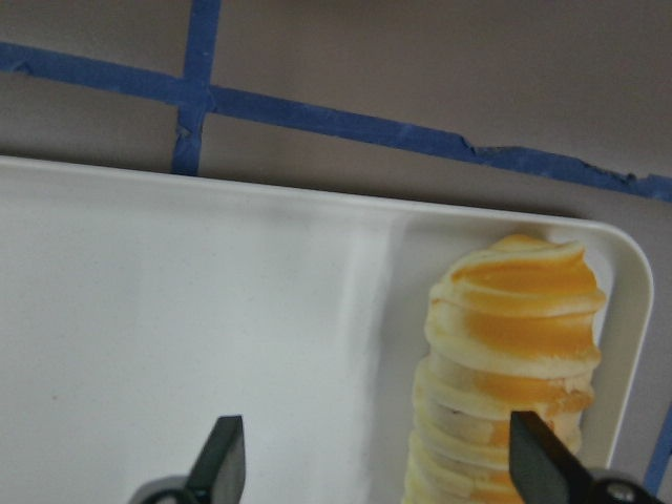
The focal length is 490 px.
Question: distance camera point (449, 138)
Give it in centimetres.
Answer: roughly 19.3 cm

Question: I'd like to know the distance between point (151, 425) and point (634, 350). Give it in centimetres.
Answer: roughly 20.7 cm

Question: From the camera, how far is point (332, 42) in centimetres?
Answer: roughly 18.1 cm

Question: Farther one, point (88, 75) or point (387, 462)?
Answer: point (387, 462)

